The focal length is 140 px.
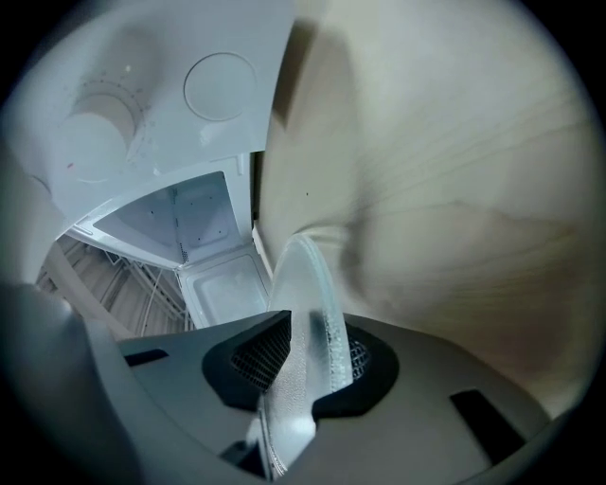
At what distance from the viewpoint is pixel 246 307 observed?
1.182ft

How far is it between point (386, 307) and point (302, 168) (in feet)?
0.343

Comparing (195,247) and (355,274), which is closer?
(355,274)

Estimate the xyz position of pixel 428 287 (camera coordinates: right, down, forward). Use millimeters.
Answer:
(51, 19, 45)

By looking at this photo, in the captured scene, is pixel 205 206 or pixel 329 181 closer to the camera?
pixel 329 181

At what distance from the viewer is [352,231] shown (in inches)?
2.99

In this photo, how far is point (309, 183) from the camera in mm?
96

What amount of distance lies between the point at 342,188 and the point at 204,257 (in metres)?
0.399

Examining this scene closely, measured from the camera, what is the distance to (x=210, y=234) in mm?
384

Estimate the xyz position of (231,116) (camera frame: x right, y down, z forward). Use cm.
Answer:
(-4.0, -7.1, 6.2)

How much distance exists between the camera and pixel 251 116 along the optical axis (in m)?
0.067

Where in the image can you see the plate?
[305, 283]

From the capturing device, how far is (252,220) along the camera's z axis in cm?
29.8

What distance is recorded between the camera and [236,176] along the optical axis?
0.152 metres

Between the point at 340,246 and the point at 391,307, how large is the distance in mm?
47

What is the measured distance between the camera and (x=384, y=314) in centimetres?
7.1

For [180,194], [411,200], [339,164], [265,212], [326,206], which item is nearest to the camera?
[411,200]

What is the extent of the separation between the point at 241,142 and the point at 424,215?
0.366 feet
